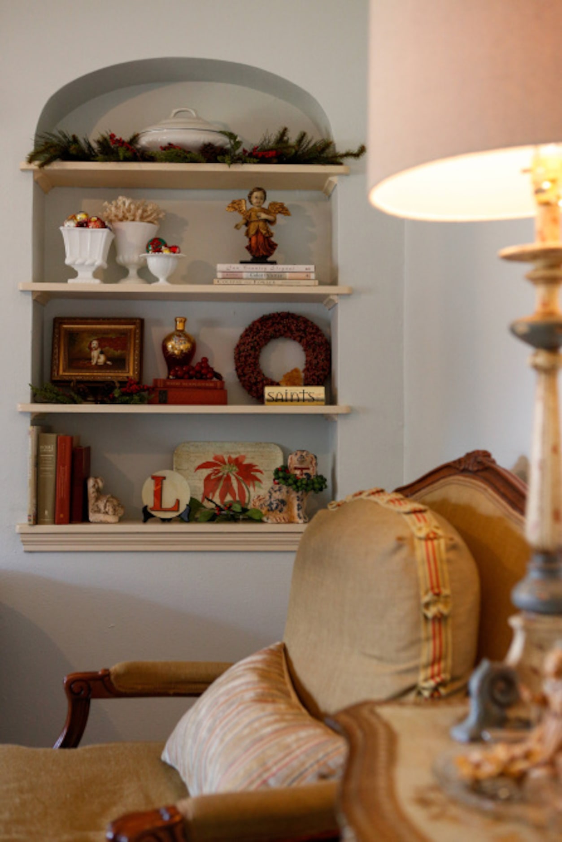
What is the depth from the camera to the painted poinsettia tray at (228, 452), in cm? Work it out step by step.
Opposite edges: (172, 459), (283, 463)
Actual size across the view: about 37.2 cm
Apparent size = sqrt((283 - 172)^2 + (463 - 459)^2) = 111 px
Focal length: about 840 px
Distance = focal length * actual size / apparent size = 840 * 37.2 / 111 = 281.5 cm
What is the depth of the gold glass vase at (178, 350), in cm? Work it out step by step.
Opposite edges: (176, 317), (187, 366)
Actual size across the view: about 16.3 cm
Apparent size = sqrt((187 - 176)^2 + (366 - 317)^2) = 50 px
Distance = focal length * actual size / apparent size = 840 * 16.3 / 50 = 273.8 cm
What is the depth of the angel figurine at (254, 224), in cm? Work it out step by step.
Opposite edges: (239, 199), (267, 261)
Actual size across the view: about 22.0 cm
Apparent size = sqrt((267 - 239)^2 + (261 - 199)^2) = 68 px
Distance = focal length * actual size / apparent size = 840 * 22.0 / 68 = 271.8 cm
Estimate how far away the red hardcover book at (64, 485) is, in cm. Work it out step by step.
Opposite edges: (64, 435), (62, 524)
Actual size across the view: about 28.0 cm
Apparent size = sqrt((64 - 62)^2 + (524 - 435)^2) = 89 px
Distance = focal length * actual size / apparent size = 840 * 28.0 / 89 = 264.3 cm
